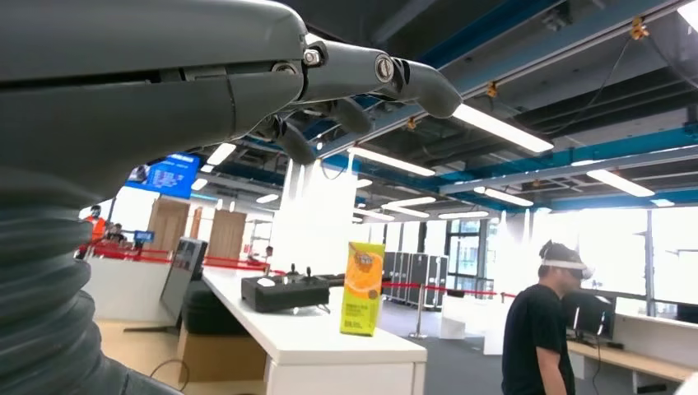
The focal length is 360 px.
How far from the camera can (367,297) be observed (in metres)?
0.45

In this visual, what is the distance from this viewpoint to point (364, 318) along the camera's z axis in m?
0.44

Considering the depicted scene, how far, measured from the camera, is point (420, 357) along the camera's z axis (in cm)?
39.6
